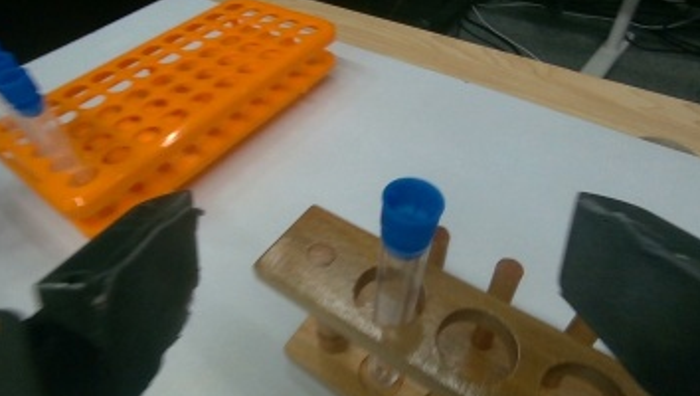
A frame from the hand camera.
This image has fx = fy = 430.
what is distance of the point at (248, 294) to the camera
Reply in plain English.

The z-distance from the camera to the point at (248, 294) is 23.9 centimeters.

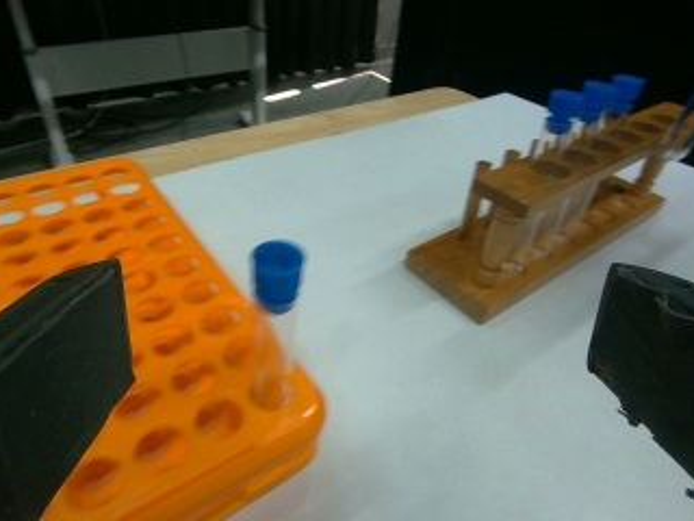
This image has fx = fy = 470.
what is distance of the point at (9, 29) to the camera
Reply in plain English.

The z-distance from the camera to the point at (9, 29) is 161.9 centimeters.

